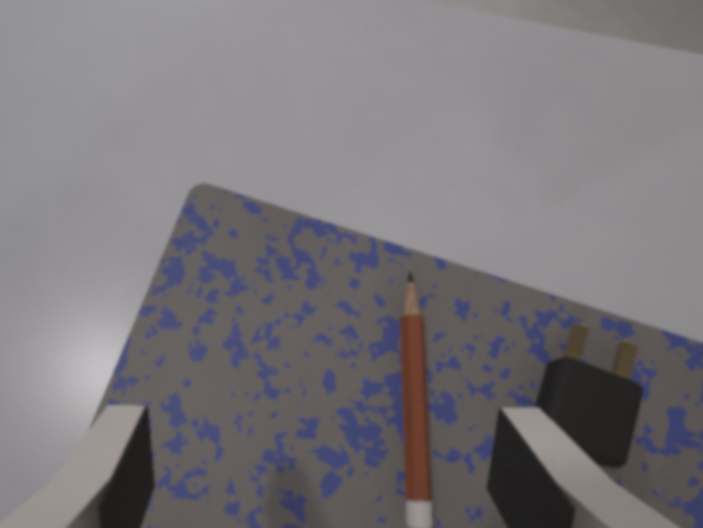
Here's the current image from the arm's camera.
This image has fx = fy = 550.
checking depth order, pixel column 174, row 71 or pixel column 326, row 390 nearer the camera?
Pixel column 326, row 390.
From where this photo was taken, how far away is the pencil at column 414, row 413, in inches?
Around 9.3 inches.
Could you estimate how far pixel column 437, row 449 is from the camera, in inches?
Around 9.6 inches.
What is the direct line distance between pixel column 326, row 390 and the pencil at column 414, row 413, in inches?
Around 1.6 inches.
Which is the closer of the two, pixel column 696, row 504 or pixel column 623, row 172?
Pixel column 696, row 504.
